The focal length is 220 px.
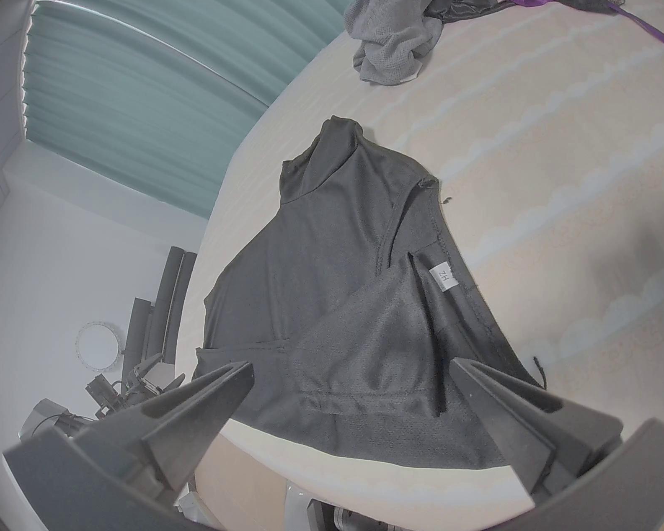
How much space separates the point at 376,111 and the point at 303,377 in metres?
0.34

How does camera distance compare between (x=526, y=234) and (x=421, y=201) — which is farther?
(x=421, y=201)

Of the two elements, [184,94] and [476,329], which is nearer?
[476,329]

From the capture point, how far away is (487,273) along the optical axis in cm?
12.2

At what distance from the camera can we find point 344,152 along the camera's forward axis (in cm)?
25.8

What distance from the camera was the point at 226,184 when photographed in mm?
1111

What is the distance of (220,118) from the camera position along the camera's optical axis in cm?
140.6

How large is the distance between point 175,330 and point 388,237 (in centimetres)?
238.6

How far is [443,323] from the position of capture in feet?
0.43

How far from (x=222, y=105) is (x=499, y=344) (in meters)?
1.97

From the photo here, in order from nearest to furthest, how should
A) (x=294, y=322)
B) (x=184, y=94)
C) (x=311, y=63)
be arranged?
(x=294, y=322) → (x=311, y=63) → (x=184, y=94)

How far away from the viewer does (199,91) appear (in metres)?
1.18

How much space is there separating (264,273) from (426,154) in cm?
28.1

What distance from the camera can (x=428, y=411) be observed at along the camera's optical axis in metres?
0.11

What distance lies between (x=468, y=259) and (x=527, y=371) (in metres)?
0.08

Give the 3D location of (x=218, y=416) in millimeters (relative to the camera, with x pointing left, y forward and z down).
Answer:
(43, 67, 56)

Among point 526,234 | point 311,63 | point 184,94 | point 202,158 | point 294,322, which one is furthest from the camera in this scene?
point 202,158

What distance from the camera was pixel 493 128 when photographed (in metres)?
0.14

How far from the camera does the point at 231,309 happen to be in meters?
0.41

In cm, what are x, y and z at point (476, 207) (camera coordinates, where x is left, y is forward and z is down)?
(-10.6, 13.8, -4.3)

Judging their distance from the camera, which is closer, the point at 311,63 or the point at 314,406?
the point at 314,406

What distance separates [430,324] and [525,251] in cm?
7.8

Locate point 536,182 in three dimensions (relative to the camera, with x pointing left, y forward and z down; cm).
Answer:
(-14.0, 10.6, -5.6)
